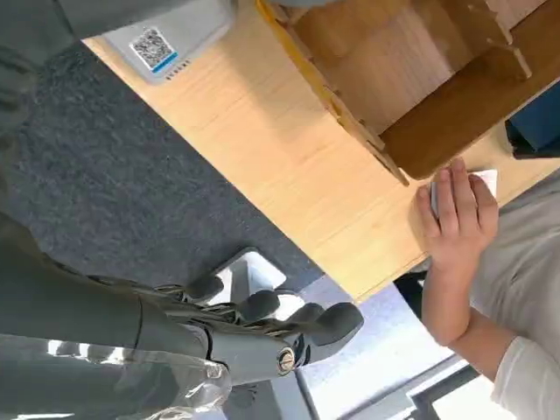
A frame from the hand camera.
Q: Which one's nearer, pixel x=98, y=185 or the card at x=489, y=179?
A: card at x=489, y=179
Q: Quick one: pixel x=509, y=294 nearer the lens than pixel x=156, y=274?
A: Yep
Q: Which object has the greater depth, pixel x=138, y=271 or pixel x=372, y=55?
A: pixel x=138, y=271
